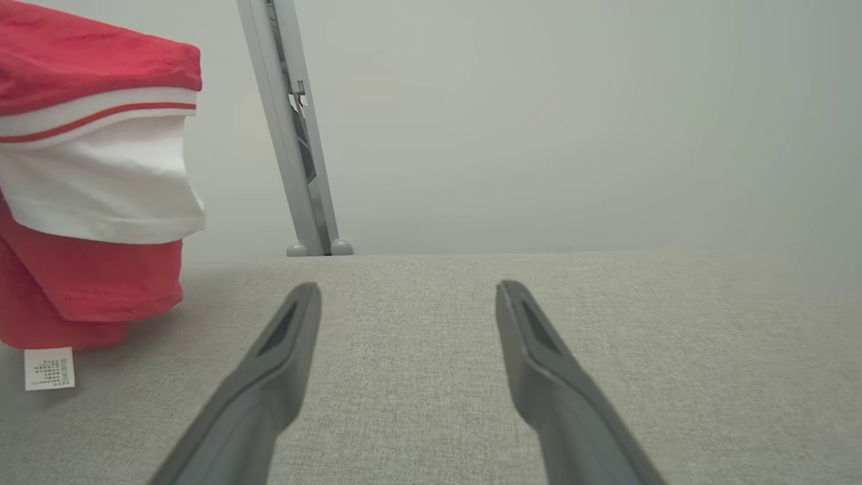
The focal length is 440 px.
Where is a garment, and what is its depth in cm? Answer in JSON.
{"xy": [57, 54], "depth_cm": 22.6}
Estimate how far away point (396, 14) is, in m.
0.581
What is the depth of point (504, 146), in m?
0.643
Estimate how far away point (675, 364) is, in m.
0.259
